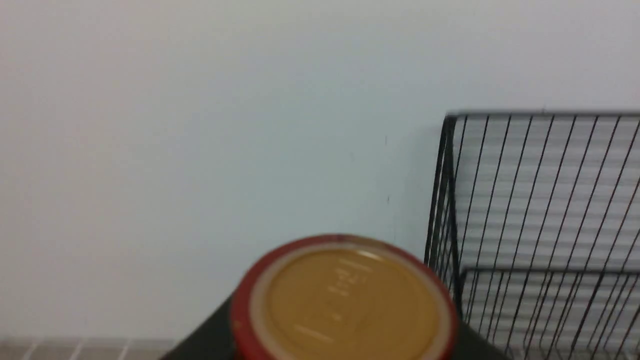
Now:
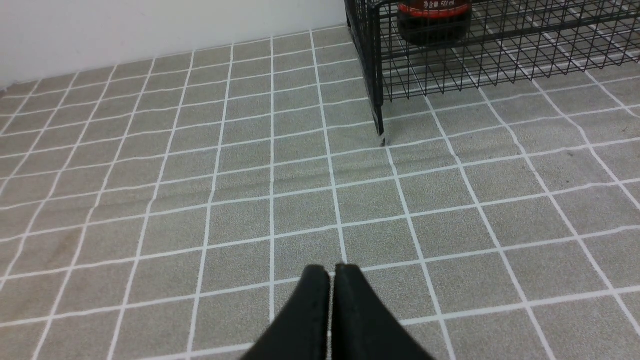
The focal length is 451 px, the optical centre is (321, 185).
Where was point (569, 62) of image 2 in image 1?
out of view
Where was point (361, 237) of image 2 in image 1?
out of view
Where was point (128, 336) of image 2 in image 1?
out of view
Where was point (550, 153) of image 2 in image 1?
out of view
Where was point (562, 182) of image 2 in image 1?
out of view
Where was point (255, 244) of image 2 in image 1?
out of view
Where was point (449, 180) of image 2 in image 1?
out of view
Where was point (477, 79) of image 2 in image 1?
out of view
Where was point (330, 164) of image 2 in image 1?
out of view
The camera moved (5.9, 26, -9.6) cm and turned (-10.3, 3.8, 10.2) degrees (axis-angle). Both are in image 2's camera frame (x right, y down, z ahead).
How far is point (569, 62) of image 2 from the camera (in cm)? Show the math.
Match in image 1: out of view, so can't triangulate
Depth: about 43.5 cm
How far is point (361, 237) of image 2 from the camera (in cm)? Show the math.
Match in image 1: out of view, so can't triangulate
Depth: about 31.0 cm
